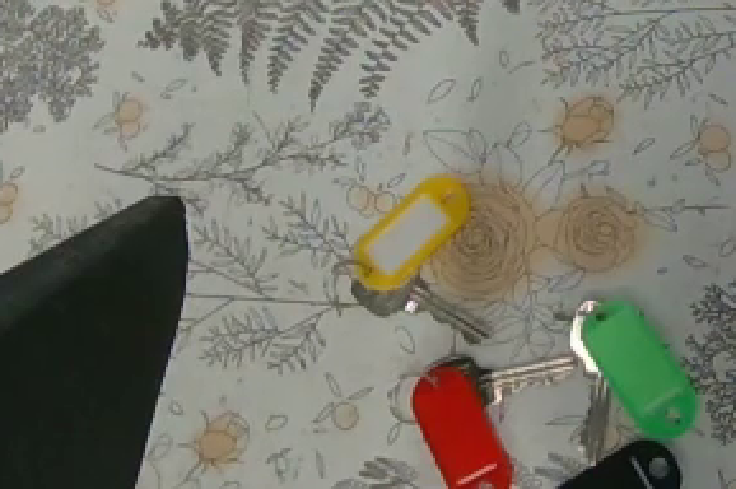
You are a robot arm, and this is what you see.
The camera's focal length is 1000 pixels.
1. Left or right: which way does the green key at column 622, row 345 travel to reach the red key at column 446, row 403 in this shot?
Left
2. Is the green key at column 622, row 345 narrow enough for the fingers, given they open to 10 mm? Answer yes or no.
No
